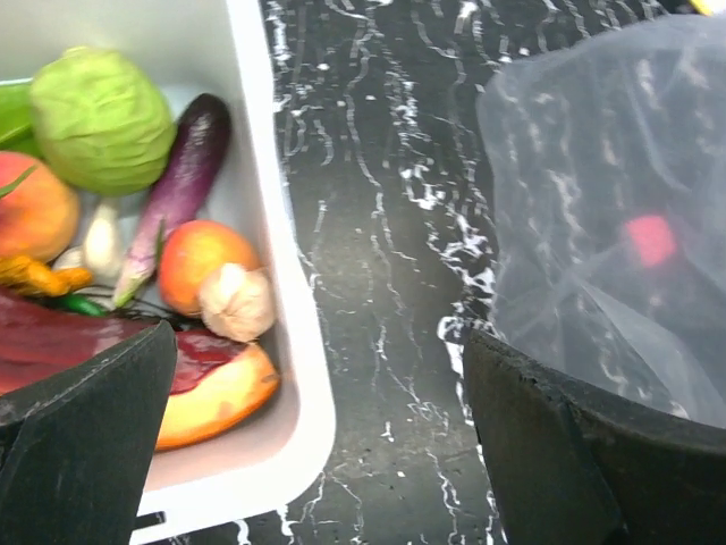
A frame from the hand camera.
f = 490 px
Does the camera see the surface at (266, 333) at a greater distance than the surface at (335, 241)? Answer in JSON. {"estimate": false}
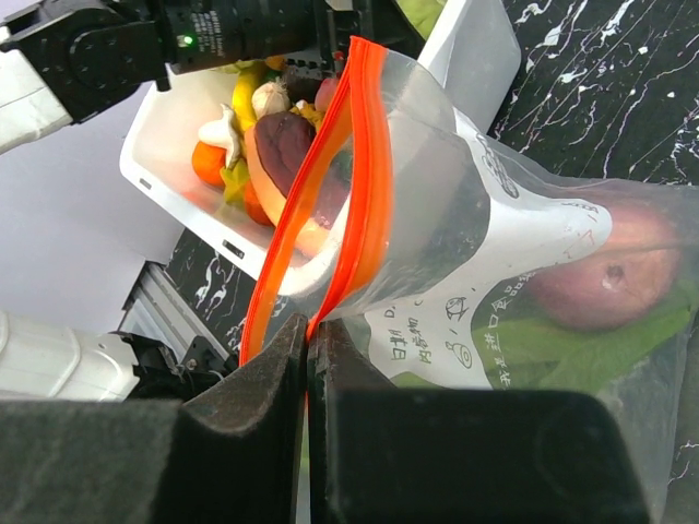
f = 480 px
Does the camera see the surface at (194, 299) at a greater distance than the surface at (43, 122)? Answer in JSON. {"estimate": true}
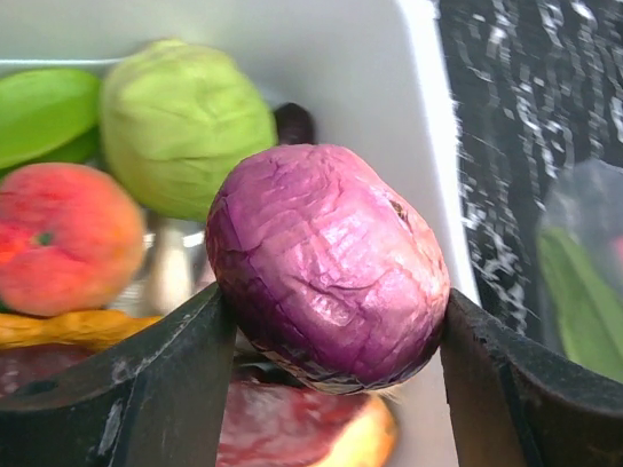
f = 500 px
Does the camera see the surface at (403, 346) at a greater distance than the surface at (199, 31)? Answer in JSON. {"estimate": false}
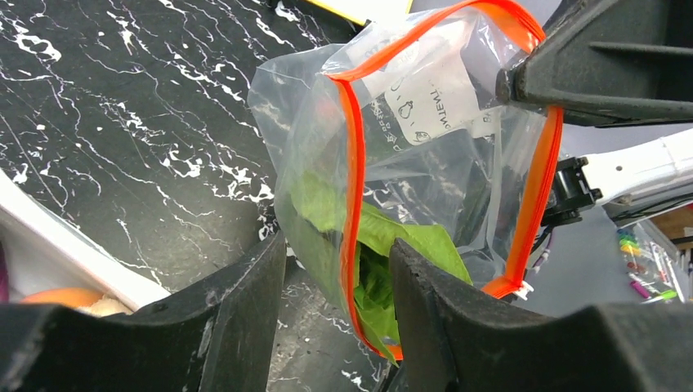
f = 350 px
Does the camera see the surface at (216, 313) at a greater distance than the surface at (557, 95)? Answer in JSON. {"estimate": false}
